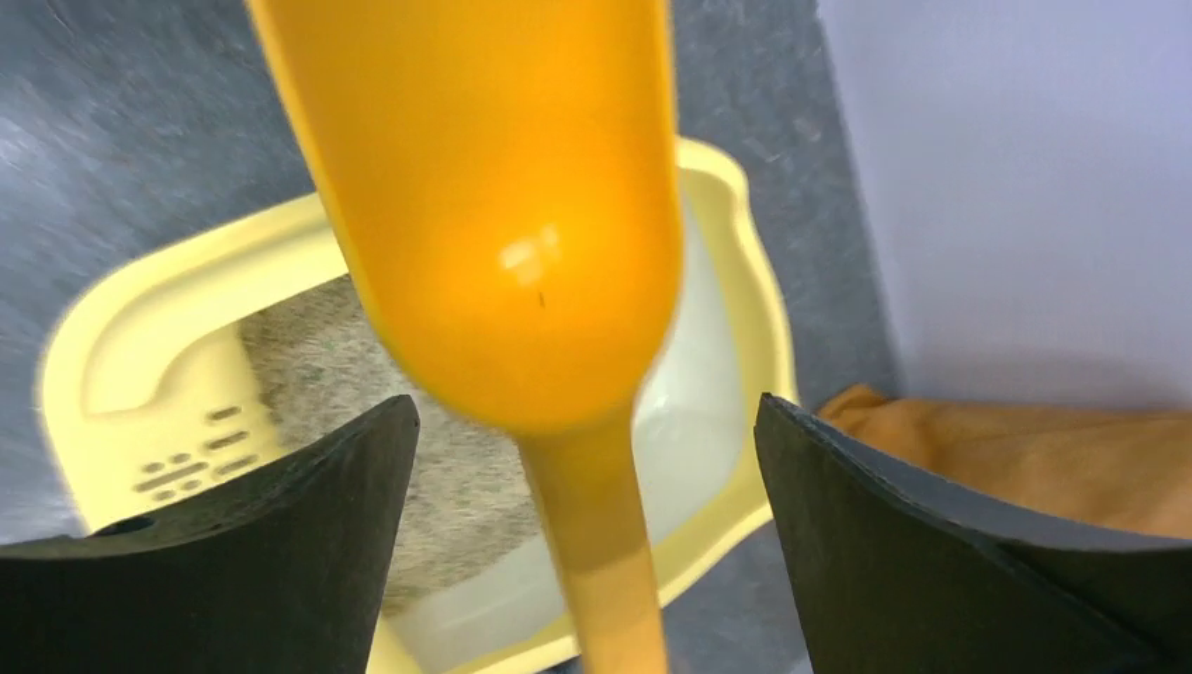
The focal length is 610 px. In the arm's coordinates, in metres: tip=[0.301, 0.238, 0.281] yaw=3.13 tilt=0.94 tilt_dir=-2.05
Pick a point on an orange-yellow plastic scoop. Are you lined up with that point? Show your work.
Orange-yellow plastic scoop: pixel (482, 108)
Going straight down, the gripper lands at: (585, 409)
Error right in the image: about -0.042 m
Error up in the image: about 0.056 m
Image right, in the arm's axes = (cos(yaw), sin(yaw)) = (cos(3.13), sin(3.13)) = (-1.000, 0.012)
Image up, in the arm's axes = (-sin(yaw), cos(yaw)) = (-0.012, -1.000)
Move = error right * image right + error up * image up = -0.042 * (-1.000, 0.012) + 0.056 * (-0.012, -1.000) = (0.041, -0.057) m
Goal = tip + move = (0.301, 0.238) + (0.041, -0.057) = (0.342, 0.181) m
Length of the move = sqrt(0.041^2 + (-0.057)^2) = 0.070 m
Lined up (within 0.02 m)? 0.070 >= 0.02, so no
